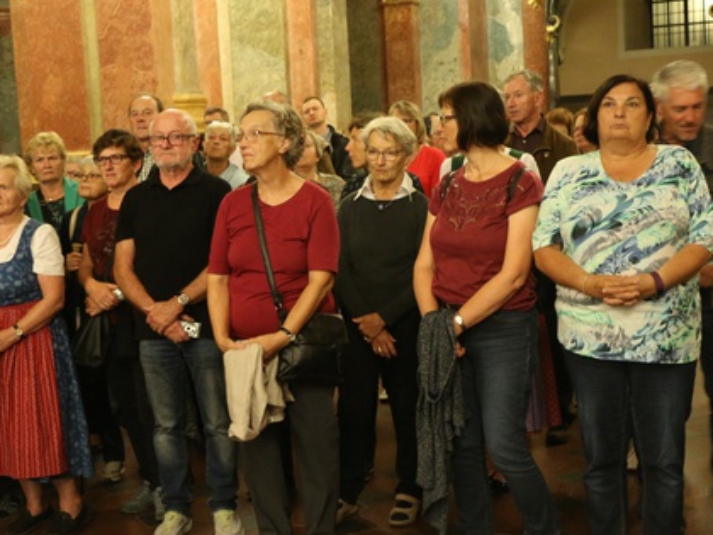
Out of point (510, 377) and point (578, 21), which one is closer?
point (510, 377)

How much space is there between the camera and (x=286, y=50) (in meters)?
11.8

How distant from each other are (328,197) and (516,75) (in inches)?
75.9

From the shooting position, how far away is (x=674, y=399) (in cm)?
394

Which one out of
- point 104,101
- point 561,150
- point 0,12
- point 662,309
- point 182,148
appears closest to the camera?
point 662,309

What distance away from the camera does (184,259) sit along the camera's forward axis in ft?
16.0

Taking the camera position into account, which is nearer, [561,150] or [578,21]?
[561,150]

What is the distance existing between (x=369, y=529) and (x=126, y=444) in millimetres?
2369

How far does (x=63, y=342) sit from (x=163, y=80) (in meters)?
4.83

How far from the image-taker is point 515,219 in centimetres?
420

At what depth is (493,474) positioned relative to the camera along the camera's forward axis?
5457mm

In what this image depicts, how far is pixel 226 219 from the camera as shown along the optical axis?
15.0 feet

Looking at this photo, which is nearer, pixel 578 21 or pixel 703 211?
pixel 703 211

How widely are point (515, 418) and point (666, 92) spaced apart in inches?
57.7

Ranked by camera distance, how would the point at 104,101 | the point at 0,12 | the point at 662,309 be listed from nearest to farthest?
the point at 662,309
the point at 104,101
the point at 0,12

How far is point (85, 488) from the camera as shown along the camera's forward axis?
19.2ft

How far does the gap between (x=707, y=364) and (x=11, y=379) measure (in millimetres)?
2987

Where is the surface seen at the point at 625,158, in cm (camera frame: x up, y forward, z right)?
(37, 396, 91)

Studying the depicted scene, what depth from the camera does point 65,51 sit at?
9534 millimetres

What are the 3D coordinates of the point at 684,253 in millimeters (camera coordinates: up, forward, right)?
(44, 3855, 1092)

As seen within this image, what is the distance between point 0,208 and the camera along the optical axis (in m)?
5.01

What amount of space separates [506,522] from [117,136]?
242cm

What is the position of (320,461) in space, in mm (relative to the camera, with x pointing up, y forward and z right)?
(-771, 4571, -146)
